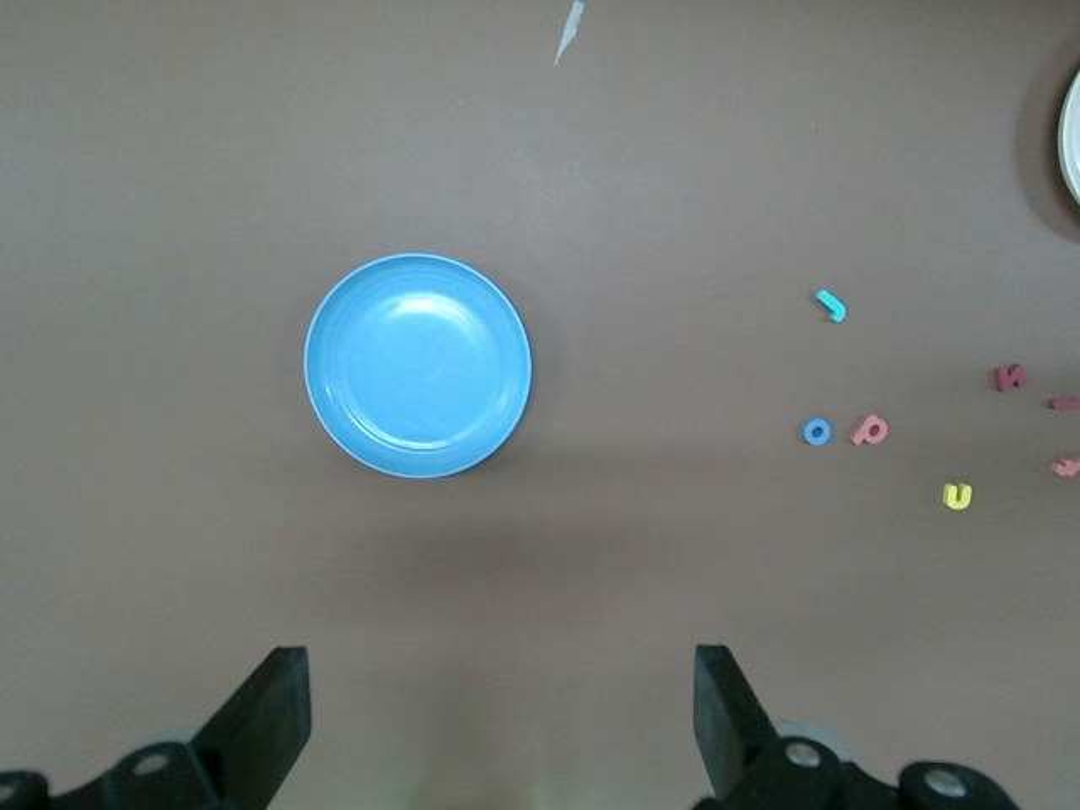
> Determine the physical width of the blue plate.
Around 19.6 centimeters
